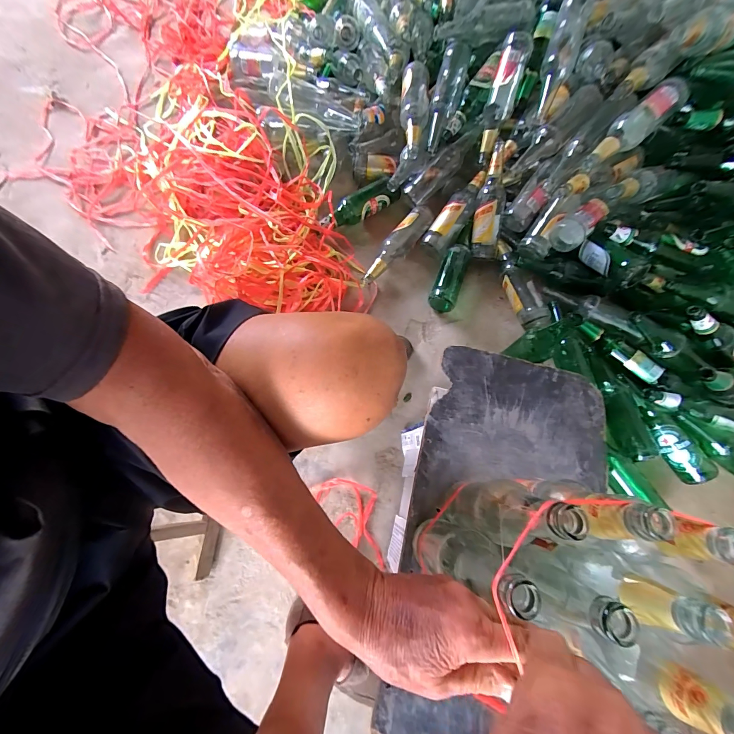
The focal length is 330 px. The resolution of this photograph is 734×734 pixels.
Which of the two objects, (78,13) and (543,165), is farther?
(78,13)

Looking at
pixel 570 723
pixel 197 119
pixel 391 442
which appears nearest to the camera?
pixel 570 723

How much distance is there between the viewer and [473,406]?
0.560 m

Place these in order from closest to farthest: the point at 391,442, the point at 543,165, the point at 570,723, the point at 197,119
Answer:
the point at 570,723, the point at 391,442, the point at 543,165, the point at 197,119

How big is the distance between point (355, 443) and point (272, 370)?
1.725ft

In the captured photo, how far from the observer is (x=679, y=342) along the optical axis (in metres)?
0.751

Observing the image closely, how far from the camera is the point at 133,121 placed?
40.84 inches

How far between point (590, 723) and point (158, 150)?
4.328 ft

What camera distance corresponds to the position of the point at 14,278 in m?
0.161

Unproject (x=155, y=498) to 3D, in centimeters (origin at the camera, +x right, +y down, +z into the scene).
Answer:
(-20.1, 12.6, 31.7)

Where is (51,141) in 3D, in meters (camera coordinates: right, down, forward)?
(-0.967, -0.690, 1.018)

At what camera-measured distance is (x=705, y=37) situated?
0.691 m

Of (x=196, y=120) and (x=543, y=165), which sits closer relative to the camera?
(x=543, y=165)

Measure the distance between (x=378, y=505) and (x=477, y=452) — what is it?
0.930ft

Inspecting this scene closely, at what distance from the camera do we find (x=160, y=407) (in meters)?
0.210

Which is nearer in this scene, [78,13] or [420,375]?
[420,375]

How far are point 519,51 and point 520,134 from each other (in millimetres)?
163

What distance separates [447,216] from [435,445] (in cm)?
60.6

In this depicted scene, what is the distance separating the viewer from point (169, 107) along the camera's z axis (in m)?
1.080

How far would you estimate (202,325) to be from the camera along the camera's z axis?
0.898ft

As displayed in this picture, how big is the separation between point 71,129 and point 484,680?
1595 mm

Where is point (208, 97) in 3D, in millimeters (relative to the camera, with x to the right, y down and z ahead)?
(-459, -784, 965)

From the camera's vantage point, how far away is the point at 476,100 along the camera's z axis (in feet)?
2.823
